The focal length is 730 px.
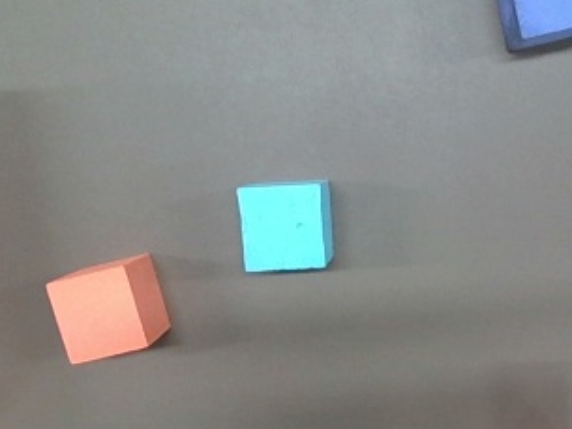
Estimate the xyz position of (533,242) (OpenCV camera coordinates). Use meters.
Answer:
(0.194, 0.022, 0.551)

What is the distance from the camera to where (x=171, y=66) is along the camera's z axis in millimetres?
577

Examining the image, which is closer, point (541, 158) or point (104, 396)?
point (541, 158)

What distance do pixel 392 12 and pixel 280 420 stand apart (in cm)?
33.3

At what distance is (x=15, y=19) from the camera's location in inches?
23.21

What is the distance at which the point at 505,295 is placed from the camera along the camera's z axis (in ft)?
1.829

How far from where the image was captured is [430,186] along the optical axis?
1.831 feet

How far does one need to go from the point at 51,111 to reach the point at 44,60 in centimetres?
3.7

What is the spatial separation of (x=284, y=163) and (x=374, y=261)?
10.2cm

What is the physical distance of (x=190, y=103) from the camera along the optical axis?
578 millimetres

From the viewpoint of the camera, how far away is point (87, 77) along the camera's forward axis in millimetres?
586

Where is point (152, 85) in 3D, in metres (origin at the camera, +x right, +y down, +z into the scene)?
(-0.098, -0.096, 0.580)

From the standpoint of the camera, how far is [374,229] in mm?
567

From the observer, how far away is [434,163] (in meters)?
0.556

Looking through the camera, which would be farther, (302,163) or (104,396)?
(104,396)

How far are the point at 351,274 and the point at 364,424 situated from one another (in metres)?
0.126

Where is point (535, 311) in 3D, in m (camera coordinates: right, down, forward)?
(0.198, 0.077, 0.555)

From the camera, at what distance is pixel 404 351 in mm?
572

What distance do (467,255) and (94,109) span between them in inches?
12.11

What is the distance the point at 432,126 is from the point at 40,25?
0.303m
